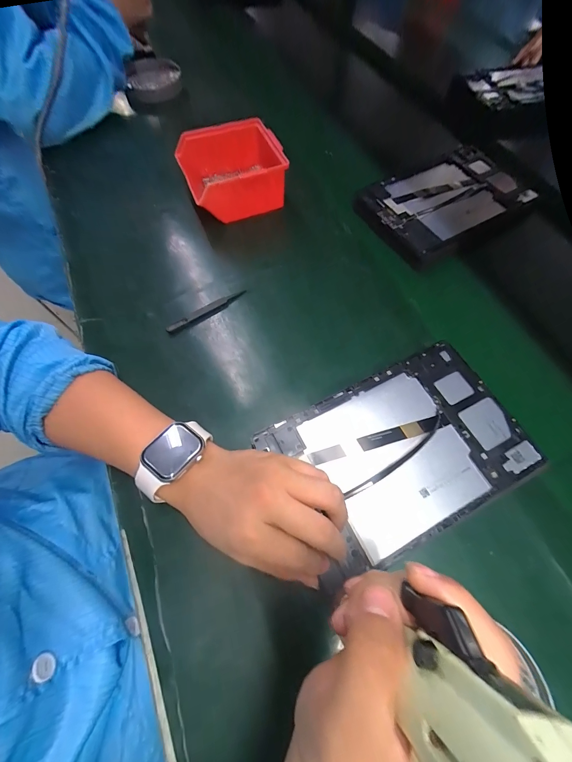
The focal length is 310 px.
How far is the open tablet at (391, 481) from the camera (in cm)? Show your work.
Endpoints: (320, 580), (544, 457)
Real size ≈ 24.2 cm
Apparent size = √((544 − 320)² + (580 − 457)²) = 256 px
Depth = focal length × real size ÷ apparent size = 310 × 24.2 ÷ 256 = 29.3 cm
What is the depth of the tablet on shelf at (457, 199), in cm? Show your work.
Endpoints: (354, 205), (538, 195)
Real size ≈ 27.2 cm
Apparent size = √((538 − 354)² + (205 − 195)²) = 184 px
Depth = focal length × real size ÷ apparent size = 310 × 27.2 ÷ 184 = 45.8 cm
